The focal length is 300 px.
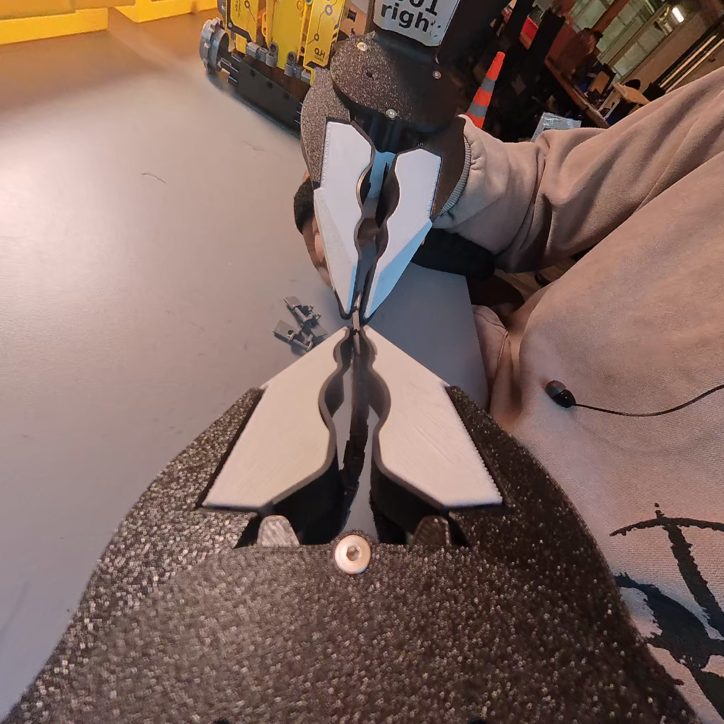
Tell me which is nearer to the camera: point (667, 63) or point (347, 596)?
point (347, 596)

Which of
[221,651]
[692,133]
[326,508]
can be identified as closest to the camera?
[221,651]

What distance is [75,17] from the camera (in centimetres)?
22.3

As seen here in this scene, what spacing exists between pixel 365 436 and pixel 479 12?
4.572 feet

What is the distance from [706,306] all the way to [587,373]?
0.072 m

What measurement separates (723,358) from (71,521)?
0.325 metres

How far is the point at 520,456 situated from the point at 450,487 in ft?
0.069

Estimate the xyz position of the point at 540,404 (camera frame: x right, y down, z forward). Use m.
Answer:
(0.134, 0.032, 0.229)

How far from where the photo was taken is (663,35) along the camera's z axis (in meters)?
4.022

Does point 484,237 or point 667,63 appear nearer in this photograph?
point 484,237

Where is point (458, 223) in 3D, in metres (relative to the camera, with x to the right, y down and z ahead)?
(0.103, -0.148, 0.324)

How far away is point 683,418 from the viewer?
6.89 inches

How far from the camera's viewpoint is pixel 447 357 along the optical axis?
27.6cm

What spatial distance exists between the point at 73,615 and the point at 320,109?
0.237m

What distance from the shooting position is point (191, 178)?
225mm

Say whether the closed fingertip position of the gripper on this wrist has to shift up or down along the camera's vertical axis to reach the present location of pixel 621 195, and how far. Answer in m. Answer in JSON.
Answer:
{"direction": "up", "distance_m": 0.141}

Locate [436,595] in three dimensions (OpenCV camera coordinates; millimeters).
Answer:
(12, 36, 47)

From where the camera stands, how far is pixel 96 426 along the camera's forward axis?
0.442 feet

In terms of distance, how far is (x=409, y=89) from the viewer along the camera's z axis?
16.7 cm

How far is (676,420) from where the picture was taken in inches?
6.96

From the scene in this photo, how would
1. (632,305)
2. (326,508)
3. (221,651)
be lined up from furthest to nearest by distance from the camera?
(632,305) → (326,508) → (221,651)

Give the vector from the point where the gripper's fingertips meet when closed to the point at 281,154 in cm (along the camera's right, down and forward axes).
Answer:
(-7.7, -18.5, 13.9)

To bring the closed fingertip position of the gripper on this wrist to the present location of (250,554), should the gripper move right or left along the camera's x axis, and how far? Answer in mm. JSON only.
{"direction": "left", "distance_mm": 19}

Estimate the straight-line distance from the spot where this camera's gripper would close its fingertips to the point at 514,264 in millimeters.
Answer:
321

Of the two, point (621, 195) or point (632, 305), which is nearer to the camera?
point (632, 305)

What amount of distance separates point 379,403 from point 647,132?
0.361 metres

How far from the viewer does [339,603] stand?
0.046m
